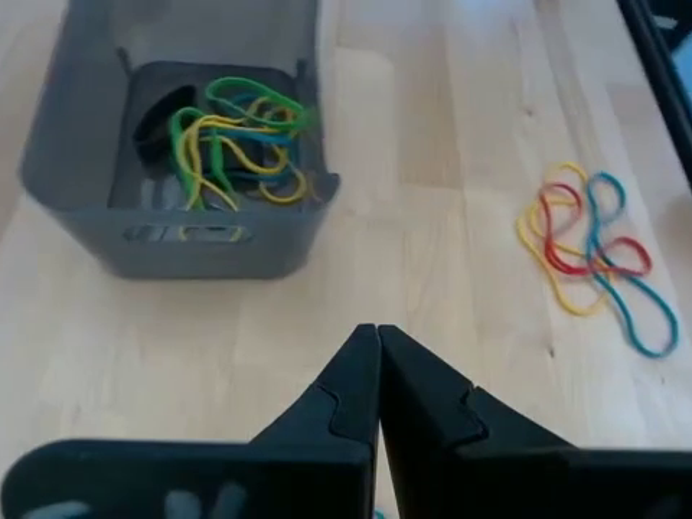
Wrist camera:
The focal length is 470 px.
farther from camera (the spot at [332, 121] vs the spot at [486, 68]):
The spot at [486, 68].
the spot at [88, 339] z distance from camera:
23.6 cm.
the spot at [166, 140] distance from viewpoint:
28.6 cm.
